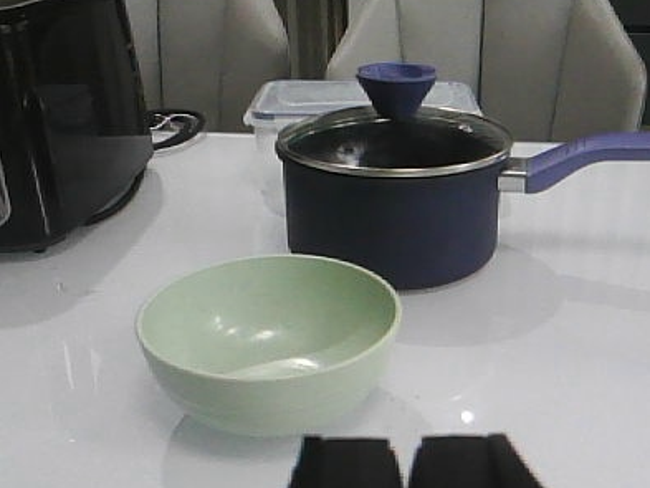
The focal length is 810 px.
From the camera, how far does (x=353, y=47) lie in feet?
4.125

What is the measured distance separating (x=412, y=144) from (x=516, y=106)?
2.651 feet

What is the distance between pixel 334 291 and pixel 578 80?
0.924 meters

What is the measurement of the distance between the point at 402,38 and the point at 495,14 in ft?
0.518

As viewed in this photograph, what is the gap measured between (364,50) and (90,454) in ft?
3.152

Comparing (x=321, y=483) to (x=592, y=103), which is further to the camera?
(x=592, y=103)

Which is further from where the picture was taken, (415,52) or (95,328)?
(415,52)

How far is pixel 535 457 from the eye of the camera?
40.2 cm

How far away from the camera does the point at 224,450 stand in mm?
418

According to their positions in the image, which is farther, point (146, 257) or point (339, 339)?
point (146, 257)

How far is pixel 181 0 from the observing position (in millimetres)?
1587

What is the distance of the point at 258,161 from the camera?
2.804 ft

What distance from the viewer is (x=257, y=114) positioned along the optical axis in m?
0.733

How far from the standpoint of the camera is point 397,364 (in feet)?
1.601

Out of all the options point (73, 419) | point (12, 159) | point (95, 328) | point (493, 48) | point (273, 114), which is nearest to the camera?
point (73, 419)

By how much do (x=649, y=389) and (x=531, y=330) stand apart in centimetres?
8.8

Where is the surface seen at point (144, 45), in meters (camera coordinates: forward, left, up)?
(1.610, 0.341, 0.377)

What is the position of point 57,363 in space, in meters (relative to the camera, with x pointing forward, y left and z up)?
(0.500, 0.159, -0.071)

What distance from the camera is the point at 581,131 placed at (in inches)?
49.94

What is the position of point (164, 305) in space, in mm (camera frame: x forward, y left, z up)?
(454, 87, -34)

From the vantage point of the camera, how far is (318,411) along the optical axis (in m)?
0.392

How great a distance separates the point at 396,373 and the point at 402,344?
0.033m

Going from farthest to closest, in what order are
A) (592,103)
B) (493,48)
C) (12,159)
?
(493,48) > (592,103) > (12,159)
